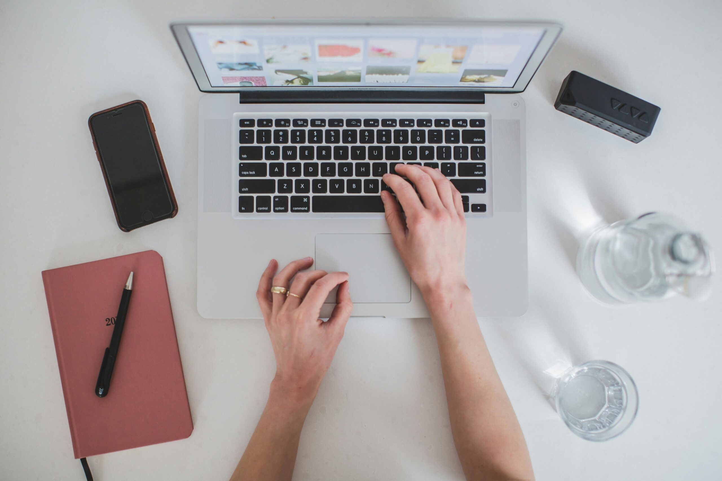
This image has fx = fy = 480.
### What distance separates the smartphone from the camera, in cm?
54.7 cm

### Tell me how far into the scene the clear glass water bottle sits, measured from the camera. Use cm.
50.9 cm

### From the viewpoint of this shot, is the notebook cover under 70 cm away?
yes

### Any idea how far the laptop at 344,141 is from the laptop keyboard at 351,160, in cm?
2.2 cm

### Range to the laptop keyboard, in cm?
52.9 cm

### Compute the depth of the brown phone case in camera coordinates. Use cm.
55.0 cm

